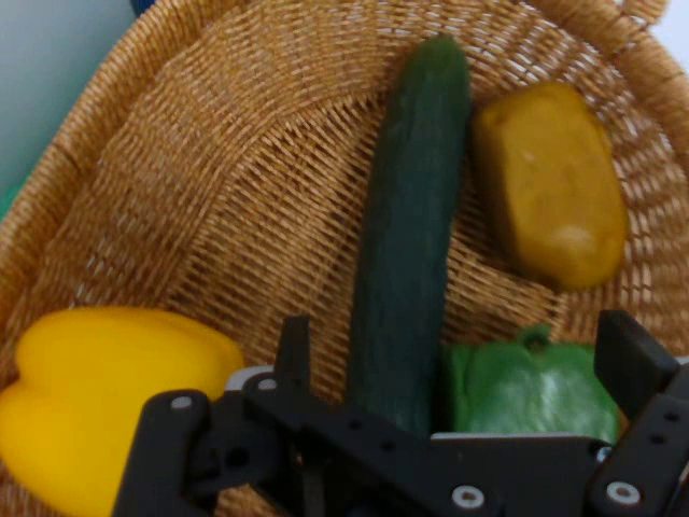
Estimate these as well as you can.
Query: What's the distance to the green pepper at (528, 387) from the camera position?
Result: 24 centimetres.
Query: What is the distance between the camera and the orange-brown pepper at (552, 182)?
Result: 27 centimetres.
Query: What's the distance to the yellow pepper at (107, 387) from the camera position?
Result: 22 centimetres.
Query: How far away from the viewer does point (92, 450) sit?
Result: 22 centimetres.
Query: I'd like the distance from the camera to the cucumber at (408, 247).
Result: 27 centimetres.
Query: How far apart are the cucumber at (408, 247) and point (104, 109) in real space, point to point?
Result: 13 centimetres.
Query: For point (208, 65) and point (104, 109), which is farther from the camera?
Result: Point (208, 65).
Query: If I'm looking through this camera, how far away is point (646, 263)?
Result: 29 centimetres.
